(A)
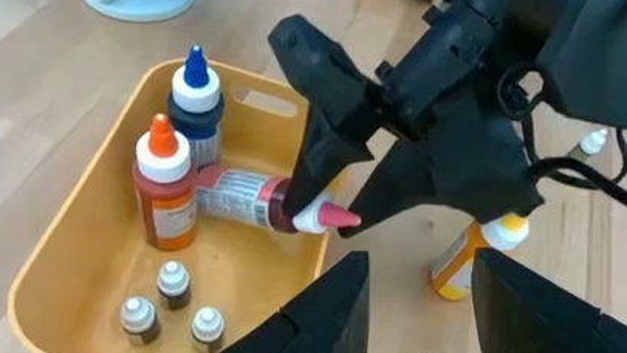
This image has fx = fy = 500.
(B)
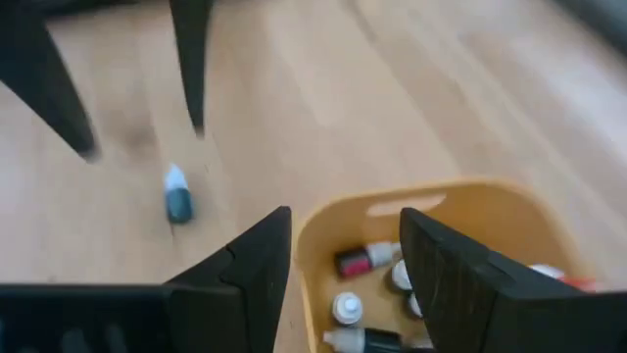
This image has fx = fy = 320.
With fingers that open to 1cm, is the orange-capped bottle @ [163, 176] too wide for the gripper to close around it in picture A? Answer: yes
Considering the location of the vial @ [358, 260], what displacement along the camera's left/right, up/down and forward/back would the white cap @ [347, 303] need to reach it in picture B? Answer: right: 1.1cm, then up: 1.6cm, then forward: 3.4cm
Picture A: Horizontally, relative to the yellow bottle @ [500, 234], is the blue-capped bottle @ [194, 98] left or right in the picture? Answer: left
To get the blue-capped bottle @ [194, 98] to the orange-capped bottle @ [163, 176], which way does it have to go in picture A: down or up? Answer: down
